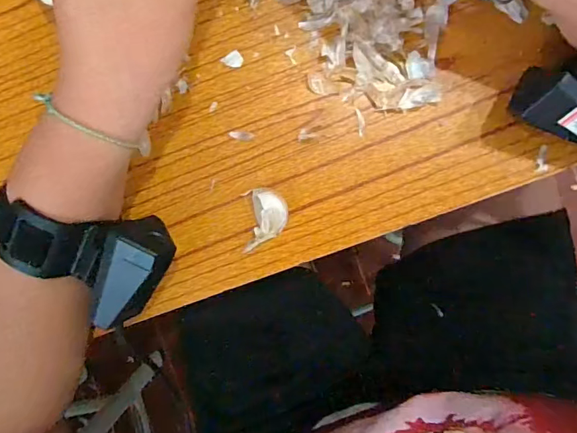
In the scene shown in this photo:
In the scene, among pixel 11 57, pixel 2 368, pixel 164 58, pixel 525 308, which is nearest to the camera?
pixel 164 58

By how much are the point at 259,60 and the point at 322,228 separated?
118 millimetres

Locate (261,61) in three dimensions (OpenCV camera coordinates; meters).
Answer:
(-0.018, -0.101, 0.302)

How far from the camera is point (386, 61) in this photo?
29.5 cm

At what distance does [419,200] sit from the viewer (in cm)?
30.5

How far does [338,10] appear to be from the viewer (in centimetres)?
29.3

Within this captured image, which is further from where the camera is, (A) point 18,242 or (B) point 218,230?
(B) point 218,230

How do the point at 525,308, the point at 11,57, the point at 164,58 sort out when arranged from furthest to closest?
the point at 525,308
the point at 11,57
the point at 164,58

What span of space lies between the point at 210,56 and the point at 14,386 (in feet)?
0.807

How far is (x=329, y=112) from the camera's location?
0.303 meters

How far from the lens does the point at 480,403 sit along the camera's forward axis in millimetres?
296

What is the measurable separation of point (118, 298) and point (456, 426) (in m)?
0.221

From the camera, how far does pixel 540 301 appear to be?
19.10 inches

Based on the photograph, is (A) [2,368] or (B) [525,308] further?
(B) [525,308]

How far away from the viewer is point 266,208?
0.969 feet

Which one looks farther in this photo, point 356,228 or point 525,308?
point 525,308

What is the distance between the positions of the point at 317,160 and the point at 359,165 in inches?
1.09

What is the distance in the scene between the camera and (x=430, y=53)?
0.294 m

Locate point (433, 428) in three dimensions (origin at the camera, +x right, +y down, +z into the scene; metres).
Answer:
(0.092, 0.135, 0.300)

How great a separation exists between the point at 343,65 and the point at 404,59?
38mm

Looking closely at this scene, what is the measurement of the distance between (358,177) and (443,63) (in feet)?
0.291

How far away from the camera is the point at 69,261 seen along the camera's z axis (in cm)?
24.9

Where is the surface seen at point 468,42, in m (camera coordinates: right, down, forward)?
(0.114, -0.110, 0.298)
